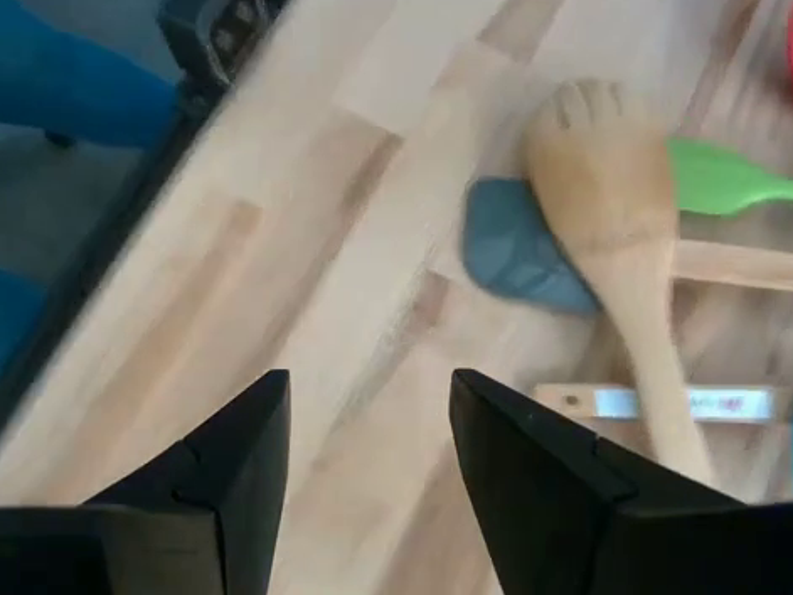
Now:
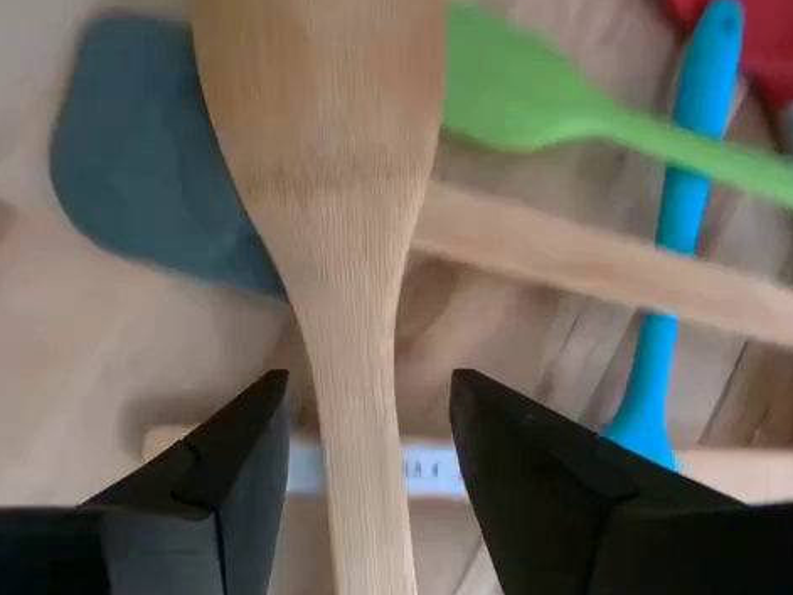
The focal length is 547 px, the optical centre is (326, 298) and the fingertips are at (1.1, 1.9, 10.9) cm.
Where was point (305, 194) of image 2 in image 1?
[607, 254]
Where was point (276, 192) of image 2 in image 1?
[591, 254]
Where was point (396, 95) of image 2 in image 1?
[648, 195]
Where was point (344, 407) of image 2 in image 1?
[646, 369]
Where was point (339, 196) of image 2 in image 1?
[626, 253]
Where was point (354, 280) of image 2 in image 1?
[641, 297]
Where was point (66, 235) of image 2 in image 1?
[473, 289]
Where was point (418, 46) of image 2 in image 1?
[658, 171]
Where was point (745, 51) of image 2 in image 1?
out of view
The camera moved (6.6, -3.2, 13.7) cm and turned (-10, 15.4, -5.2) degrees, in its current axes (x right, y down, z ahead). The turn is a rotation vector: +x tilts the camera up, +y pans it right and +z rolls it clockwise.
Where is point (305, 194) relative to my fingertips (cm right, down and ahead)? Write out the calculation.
Same point in image 1: (607, 254)
Lens distortion: small
With the camera's turn undone = (607, 254) rotated by (10, -15.4, 5.2) degrees = (451, 182)
Parallax in x = 451 - 305 = 146 px
Pixels from centre = 451 - 326 = 125 px
Depth = (focal length * move right - pixels from centre * move ahead) / parallax = (547 * 6.6 - 125 * 13.7) / 146 = (3610.2 - 1712.5) / 146 = 1897.7 / 146 = 13.0 cm
Right of the camera = (x - centre x) * depth / focal length = (305 - 326) * 13.0 / 547 = -0.5 cm
Down from the camera = (y - centre y) * depth / focal length = (194 - 298) * 13.0 / 547 = -2.5 cm
From the fingertips = (right, down, depth) - fingertips = (-0.5, -2.5, 13.0) - (1.1, 1.9, 10.9) = (-1.6, -4.4, 2.1) cm
Would the fingertips close on that exact spot? no
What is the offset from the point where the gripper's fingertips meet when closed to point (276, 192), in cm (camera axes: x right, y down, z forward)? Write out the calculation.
Same point in image 1: (591, 254)
Lens distortion: small
With the camera's turn undone = (591, 254) rotated by (10, -15.4, 5.2) degrees = (438, 180)
Parallax in x = 438 - 276 = 162 px
Pixels from centre = 438 - 326 = 112 px
Depth = (focal length * move right - pixels from centre * move ahead) / parallax = (547 * 6.6 - 112 * 13.7) / 162 = (3610.2 - 1534.4) / 162 = 2075.8 / 162 = 12.8 cm
Right of the camera = (x - centre x) * depth / focal length = (276 - 326) * 12.8 / 547 = -1.2 cm
Down from the camera = (y - centre y) * depth / focal length = (192 - 298) * 12.8 / 547 = -2.5 cm
From the fingertips = (right, down, depth) - fingertips = (-1.2, -2.5, 12.8) - (1.1, 1.9, 10.9) = (-2.3, -4.4, 1.9) cm
Would the fingertips close on that exact spot? no
